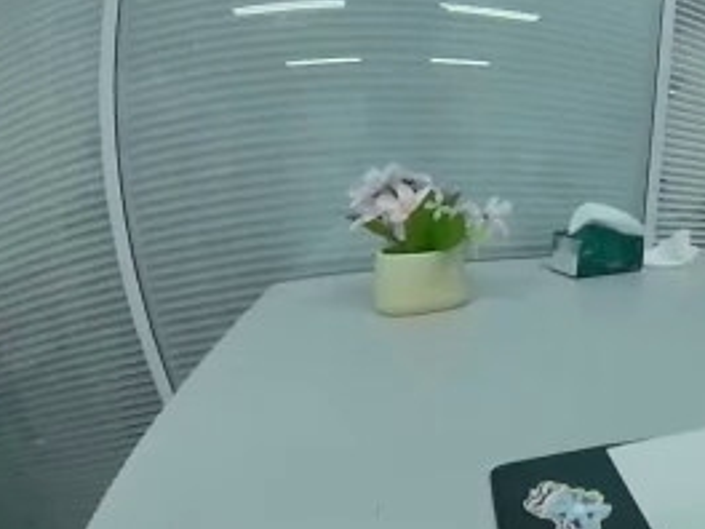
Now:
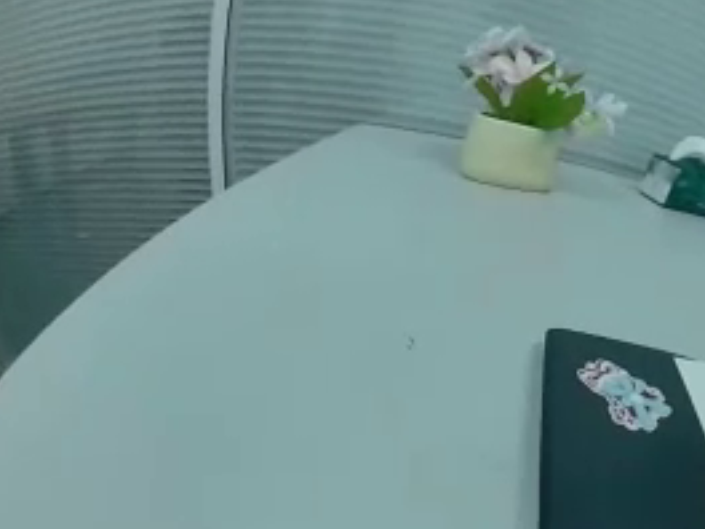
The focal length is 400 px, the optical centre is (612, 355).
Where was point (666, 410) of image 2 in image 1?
[606, 509]
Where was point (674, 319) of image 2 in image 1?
[606, 403]
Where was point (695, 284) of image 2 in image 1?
[620, 354]
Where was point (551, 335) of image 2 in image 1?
[494, 474]
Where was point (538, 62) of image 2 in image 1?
[418, 191]
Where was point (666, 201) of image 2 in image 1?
[577, 272]
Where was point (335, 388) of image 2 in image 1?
out of view
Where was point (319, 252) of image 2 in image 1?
[271, 446]
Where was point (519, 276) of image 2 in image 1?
[455, 411]
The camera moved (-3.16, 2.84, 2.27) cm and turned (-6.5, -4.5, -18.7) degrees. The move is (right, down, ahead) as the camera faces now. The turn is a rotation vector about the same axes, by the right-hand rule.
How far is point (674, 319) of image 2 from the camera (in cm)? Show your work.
Same point in image 1: (606, 403)
Lens distortion: small
Corrected for the turn = (606, 403) rotated by (6.5, 4.5, 18.7) degrees = (629, 359)
Parallax in x = 629 - 674 = -45 px
Pixels from centre = 629 - 612 = 17 px
Depth = (focal length * move right - pixels from centre * move ahead) / parallax = (400 * (-3.16) - 17 * 2.27) / (-45) = (-1264 - 38.59) / (-45) = -1302.59 / (-45) = 28.9 cm
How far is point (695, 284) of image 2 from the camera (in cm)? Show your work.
Same point in image 1: (620, 354)
Lens distortion: small
Corrected for the turn = (620, 354) rotated by (6.5, 4.5, 18.7) degrees = (658, 317)
Parallax in x = 658 - 695 = -37 px
Pixels from centre = 658 - 612 = 46 px
Depth = (focal length * move right - pixels from centre * move ahead) / parallax = (400 * (-3.16) - 46 * 2.27) / (-37) = (-1264 - 104.42) / (-37) = -1368.42 / (-37) = 37.0 cm
